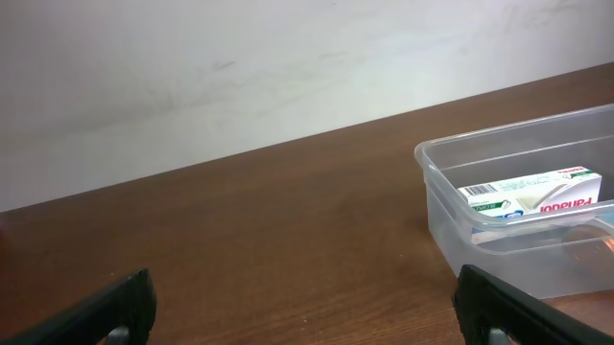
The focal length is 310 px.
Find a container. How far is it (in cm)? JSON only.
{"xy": [554, 263], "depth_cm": 22.2}
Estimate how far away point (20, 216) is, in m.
0.566
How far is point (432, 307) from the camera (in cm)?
26.3
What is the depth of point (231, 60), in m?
0.543
